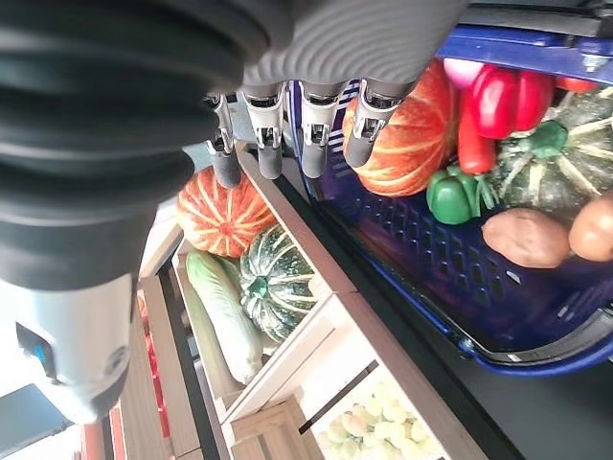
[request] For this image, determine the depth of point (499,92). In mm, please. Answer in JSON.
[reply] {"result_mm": 317}
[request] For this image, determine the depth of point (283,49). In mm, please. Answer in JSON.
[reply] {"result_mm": 73}
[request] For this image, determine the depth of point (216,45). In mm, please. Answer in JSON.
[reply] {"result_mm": 54}
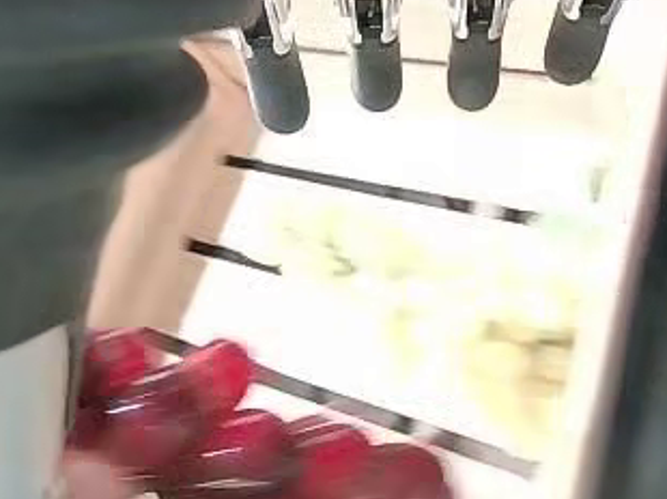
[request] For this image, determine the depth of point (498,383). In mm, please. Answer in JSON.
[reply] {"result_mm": 372}
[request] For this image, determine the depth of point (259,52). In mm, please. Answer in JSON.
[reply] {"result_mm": 153}
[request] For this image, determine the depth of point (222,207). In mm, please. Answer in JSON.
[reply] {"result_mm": 544}
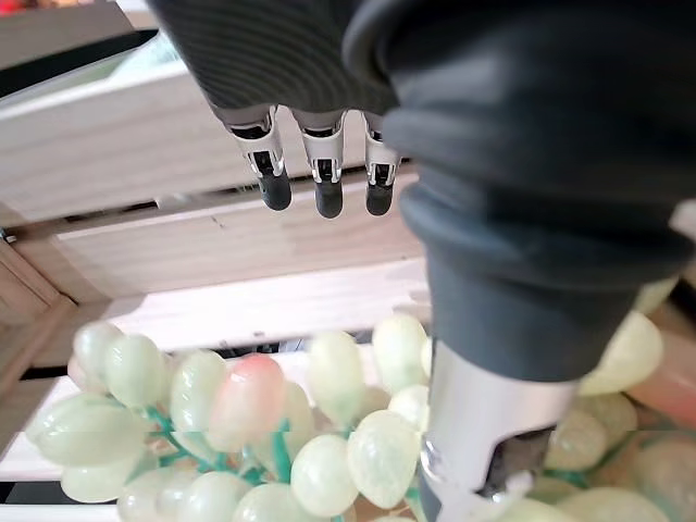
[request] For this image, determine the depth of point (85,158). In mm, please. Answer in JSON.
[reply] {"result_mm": 239}
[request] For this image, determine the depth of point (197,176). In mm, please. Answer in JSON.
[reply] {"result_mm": 251}
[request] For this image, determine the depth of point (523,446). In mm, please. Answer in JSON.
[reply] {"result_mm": 65}
